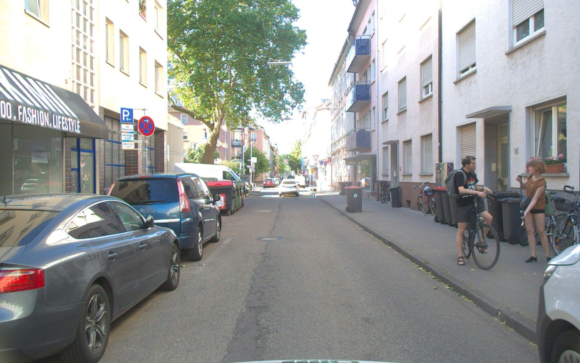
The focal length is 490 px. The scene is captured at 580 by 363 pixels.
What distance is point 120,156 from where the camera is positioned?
19.7 m

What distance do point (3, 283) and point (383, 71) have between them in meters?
25.2

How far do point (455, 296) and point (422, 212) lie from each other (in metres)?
12.4

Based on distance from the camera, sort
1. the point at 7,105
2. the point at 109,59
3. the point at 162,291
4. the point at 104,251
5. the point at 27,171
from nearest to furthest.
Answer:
the point at 104,251 → the point at 162,291 → the point at 7,105 → the point at 27,171 → the point at 109,59

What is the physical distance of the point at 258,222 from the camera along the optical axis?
16.8 metres

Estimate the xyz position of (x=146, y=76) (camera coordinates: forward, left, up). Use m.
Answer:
(21.54, 6.56, 4.31)

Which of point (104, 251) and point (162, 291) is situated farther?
point (162, 291)

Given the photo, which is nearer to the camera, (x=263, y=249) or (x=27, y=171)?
(x=263, y=249)

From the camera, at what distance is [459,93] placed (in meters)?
15.0

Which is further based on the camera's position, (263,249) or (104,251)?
(263,249)

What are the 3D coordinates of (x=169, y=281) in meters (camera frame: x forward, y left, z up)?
(6.72, 1.72, -1.36)

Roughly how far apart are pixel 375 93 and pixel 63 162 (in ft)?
64.8

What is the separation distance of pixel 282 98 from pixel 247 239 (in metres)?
37.8

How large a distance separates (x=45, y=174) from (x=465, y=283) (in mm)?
11429

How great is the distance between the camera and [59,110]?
10.8 meters

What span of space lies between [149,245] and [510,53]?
9.66 meters

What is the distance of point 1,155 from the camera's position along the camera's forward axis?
13681 millimetres

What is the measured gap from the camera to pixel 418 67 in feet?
64.4

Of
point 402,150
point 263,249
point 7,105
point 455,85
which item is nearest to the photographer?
point 7,105

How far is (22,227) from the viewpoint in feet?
12.1

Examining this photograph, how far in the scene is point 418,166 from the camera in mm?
19796

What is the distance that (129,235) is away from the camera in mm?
5236

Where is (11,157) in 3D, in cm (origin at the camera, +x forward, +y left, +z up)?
(1370, 797, 57)
